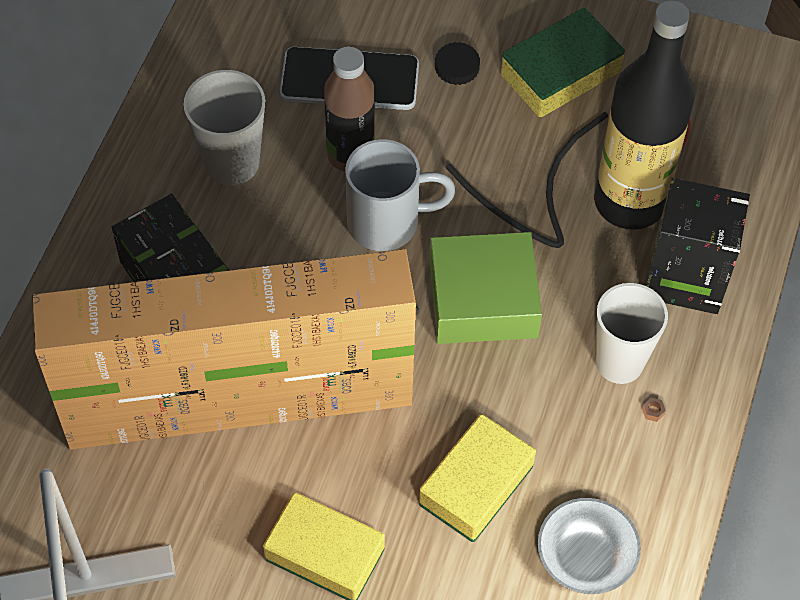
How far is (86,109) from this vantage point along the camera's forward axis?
8.668 feet

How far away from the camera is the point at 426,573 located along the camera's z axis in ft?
5.273

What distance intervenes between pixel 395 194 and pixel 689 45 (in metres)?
0.382

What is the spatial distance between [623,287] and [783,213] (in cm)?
25.8

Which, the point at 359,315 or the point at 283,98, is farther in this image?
the point at 283,98

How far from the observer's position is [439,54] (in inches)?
74.55

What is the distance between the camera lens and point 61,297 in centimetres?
151.9

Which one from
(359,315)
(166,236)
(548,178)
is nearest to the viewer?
(359,315)

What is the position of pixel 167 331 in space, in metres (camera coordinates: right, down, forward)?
(-0.201, 0.027, 1.503)

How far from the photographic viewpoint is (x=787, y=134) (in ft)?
6.106

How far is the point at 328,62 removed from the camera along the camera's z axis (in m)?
1.892

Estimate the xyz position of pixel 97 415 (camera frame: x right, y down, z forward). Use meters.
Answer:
(-0.280, 0.107, 1.613)

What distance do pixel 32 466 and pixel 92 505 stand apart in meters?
0.073

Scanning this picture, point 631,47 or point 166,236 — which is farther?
point 631,47

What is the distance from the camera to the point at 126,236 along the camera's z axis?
1.703 metres

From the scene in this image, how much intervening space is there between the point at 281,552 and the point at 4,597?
0.255 meters

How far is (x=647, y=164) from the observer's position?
1.696 metres

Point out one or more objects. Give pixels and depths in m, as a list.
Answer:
- sponge (562,62): 1.858 m
- cup (630,323): 1.698 m
